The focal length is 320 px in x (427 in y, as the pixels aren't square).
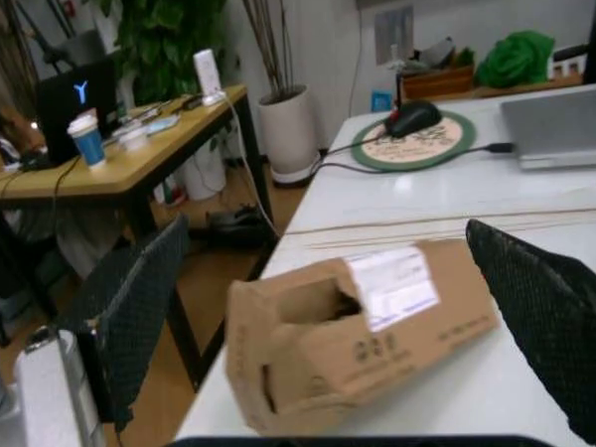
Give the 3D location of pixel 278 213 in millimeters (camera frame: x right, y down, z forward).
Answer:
(-135, -57, 2242)

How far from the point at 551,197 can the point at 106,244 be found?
5.919ft

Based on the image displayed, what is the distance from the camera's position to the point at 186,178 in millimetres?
2628

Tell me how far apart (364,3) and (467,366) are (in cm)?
228.3

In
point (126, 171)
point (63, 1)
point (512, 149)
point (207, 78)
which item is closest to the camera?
point (512, 149)

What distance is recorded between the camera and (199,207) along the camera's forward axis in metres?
2.582

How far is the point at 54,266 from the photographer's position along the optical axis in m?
1.841

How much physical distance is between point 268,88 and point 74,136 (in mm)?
1874

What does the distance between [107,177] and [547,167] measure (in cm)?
110.0

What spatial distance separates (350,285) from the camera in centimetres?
22.9

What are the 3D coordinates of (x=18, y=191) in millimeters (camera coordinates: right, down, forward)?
(-1064, -92, 1187)

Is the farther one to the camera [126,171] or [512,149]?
[126,171]

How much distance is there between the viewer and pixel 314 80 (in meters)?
2.510

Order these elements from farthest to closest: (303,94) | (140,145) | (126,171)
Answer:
(303,94)
(140,145)
(126,171)

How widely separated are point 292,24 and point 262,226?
1273 millimetres

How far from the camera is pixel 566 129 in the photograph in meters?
0.459

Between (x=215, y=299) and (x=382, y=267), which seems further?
(x=215, y=299)

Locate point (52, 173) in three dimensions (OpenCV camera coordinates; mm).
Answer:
(-960, -147, 1222)

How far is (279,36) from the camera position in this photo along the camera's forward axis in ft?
7.963

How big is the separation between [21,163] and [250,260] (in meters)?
1.147

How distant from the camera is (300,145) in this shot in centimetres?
231.9

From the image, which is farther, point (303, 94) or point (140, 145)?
point (303, 94)

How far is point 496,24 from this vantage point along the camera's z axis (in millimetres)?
1968
